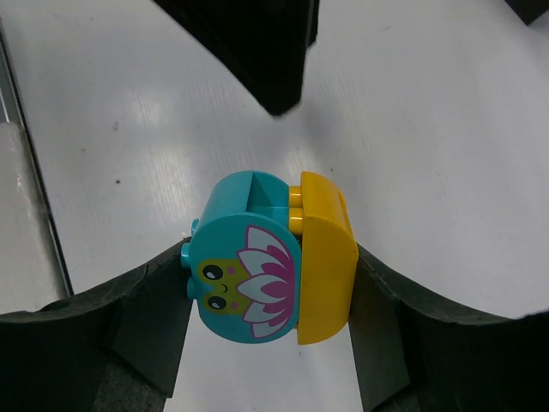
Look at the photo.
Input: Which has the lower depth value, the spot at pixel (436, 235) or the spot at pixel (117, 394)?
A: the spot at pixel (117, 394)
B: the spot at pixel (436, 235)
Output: A: the spot at pixel (117, 394)
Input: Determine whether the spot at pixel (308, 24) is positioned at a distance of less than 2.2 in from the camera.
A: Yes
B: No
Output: B: No
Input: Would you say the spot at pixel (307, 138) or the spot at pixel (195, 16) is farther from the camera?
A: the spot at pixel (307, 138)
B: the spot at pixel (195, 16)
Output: A: the spot at pixel (307, 138)
